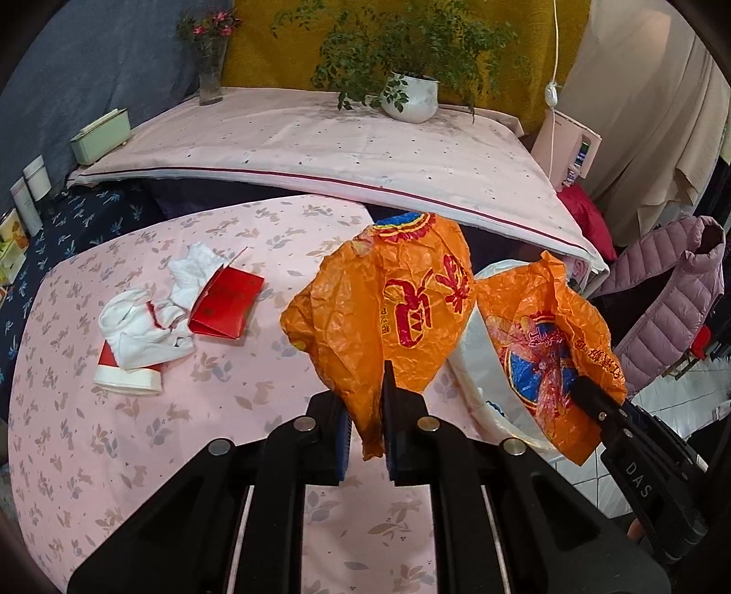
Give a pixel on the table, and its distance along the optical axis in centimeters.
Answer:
(219, 411), 21.4 centimeters

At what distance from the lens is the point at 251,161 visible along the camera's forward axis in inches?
16.42

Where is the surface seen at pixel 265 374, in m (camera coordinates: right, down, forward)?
(-0.095, 0.073, 0.244)

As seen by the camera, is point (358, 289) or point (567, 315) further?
point (567, 315)

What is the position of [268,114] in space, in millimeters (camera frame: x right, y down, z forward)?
(-267, -498, 618)

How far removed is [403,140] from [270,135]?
0.964ft

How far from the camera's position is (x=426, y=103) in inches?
23.93

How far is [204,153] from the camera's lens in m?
0.43

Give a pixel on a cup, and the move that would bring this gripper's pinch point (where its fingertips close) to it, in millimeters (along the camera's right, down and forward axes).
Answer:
[130,377], offset (-222, 42, 57)

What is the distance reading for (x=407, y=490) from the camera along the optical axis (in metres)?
0.19

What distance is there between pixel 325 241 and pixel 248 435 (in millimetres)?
255

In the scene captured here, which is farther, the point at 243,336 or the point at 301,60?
the point at 301,60

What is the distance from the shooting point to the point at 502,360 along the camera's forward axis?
0.561ft

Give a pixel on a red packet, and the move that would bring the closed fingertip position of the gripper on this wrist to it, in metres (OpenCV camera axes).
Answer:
(226,304), offset (-0.142, -0.027, 0.131)

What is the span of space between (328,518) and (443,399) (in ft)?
0.49

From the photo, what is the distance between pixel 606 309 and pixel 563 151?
1.750 ft

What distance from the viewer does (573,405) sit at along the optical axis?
0.14m

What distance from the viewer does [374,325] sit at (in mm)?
101

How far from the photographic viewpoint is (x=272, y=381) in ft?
0.79

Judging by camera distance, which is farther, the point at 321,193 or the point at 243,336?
the point at 321,193
